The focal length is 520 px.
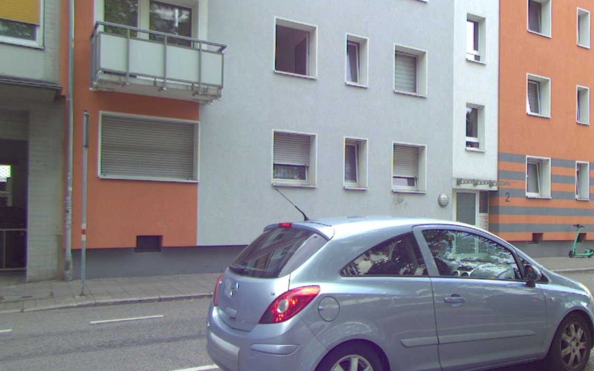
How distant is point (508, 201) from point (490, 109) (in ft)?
9.94

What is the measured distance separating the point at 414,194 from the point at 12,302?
10.5m

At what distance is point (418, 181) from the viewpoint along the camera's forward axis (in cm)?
1551

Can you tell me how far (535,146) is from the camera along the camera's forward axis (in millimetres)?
17813

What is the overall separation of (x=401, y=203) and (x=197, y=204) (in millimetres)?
6018

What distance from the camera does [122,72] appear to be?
10.5 m

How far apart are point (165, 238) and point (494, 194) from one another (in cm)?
1080

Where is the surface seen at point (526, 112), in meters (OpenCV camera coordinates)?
(7.86, -2.40, 17.58)

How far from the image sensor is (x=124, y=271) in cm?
1154

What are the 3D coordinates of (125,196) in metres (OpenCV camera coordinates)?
(-3.69, 0.23, 11.48)

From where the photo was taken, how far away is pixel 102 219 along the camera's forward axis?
11.2m

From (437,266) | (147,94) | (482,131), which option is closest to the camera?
(437,266)

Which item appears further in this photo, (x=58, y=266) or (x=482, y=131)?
(x=482, y=131)

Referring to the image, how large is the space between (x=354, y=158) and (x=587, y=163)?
1040 cm

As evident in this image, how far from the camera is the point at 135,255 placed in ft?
38.3

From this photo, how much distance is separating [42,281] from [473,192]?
12.8 m

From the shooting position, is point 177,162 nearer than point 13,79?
No

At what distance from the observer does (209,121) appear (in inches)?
488

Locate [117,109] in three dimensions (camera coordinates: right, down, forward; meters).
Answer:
(-3.84, -1.56, 11.46)

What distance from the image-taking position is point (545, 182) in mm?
18121

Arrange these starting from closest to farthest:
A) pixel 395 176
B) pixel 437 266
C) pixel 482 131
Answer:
pixel 437 266
pixel 395 176
pixel 482 131

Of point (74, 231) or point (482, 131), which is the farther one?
point (482, 131)

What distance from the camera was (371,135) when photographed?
1457cm
